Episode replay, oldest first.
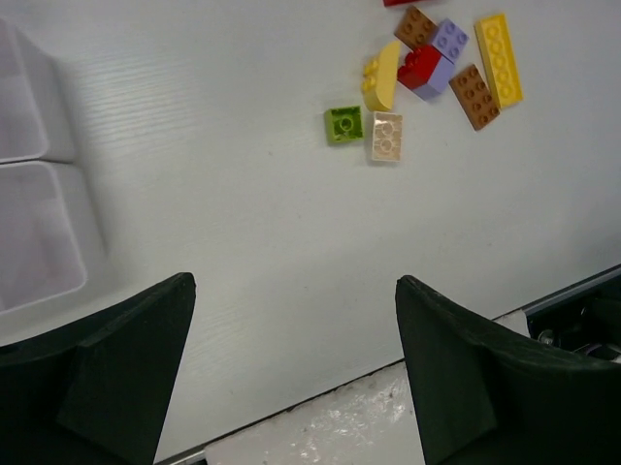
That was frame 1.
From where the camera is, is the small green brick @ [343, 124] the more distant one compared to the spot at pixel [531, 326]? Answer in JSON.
{"value": false}
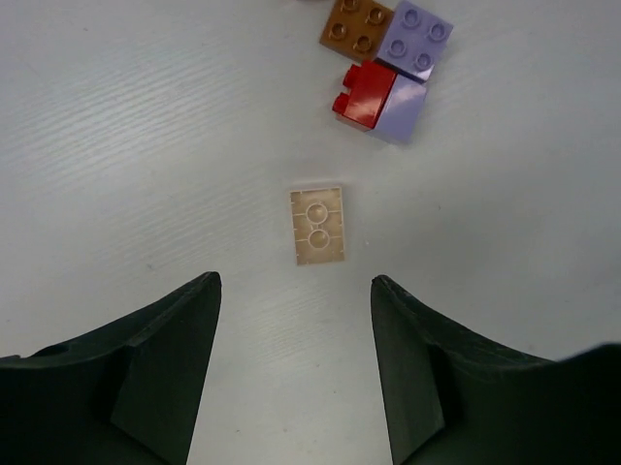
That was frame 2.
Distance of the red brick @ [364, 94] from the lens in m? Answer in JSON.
{"value_m": 0.206}
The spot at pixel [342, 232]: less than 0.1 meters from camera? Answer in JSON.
{"value": false}
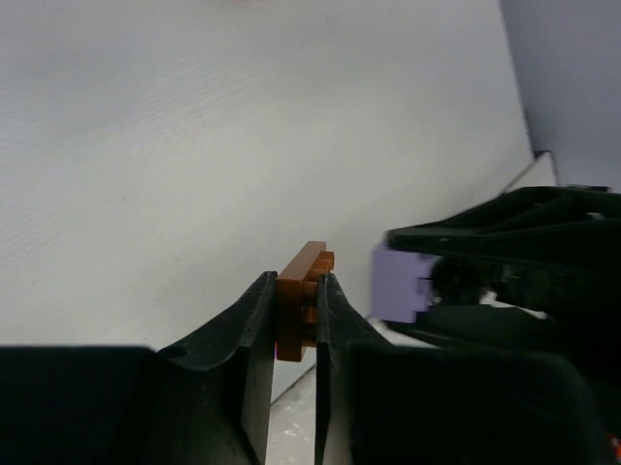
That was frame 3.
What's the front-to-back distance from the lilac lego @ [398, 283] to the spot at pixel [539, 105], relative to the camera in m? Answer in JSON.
{"value_m": 0.475}
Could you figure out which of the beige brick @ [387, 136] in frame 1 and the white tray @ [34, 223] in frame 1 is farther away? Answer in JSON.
{"value": "beige brick"}
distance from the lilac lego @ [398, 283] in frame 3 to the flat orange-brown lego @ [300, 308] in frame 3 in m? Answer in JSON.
{"value_m": 0.055}
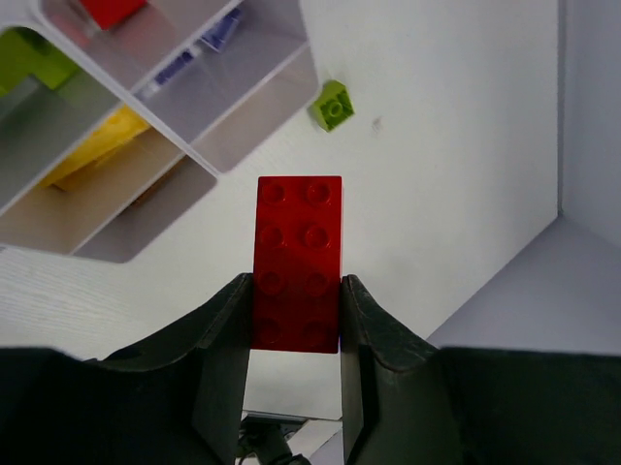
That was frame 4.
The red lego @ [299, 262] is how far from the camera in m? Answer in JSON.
{"value_m": 0.137}
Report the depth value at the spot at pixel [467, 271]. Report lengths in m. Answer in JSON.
{"value_m": 0.769}
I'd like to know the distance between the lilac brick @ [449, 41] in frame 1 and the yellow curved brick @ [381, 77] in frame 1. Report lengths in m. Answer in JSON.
{"value_m": 0.084}
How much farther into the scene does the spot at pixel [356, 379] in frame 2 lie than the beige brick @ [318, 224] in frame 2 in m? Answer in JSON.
{"value_m": 0.049}
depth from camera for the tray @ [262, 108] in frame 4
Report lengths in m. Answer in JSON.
{"value_m": 0.282}
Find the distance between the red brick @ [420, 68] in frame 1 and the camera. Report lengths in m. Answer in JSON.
{"value_m": 0.364}
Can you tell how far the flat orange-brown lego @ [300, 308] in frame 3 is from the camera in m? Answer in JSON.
{"value_m": 0.126}
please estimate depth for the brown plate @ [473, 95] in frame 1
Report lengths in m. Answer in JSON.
{"value_m": 0.403}
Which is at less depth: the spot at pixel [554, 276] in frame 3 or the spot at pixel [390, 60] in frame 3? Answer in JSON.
{"value": "spot at pixel [554, 276] in frame 3"}
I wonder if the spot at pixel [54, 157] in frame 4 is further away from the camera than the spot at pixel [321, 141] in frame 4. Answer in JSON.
{"value": false}
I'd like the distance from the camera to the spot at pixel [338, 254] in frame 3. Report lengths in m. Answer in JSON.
{"value_m": 0.440}
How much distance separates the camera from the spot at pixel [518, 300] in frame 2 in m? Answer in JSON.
{"value_m": 0.271}
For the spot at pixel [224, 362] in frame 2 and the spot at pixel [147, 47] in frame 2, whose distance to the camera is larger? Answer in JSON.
{"value": "spot at pixel [224, 362] in frame 2"}
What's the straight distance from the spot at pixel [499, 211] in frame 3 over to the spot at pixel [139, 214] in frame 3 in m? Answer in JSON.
{"value_m": 0.273}
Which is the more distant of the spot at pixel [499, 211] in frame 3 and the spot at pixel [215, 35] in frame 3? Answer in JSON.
{"value": "spot at pixel [215, 35] in frame 3"}
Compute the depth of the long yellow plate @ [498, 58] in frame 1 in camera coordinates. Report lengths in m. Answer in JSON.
{"value_m": 0.408}
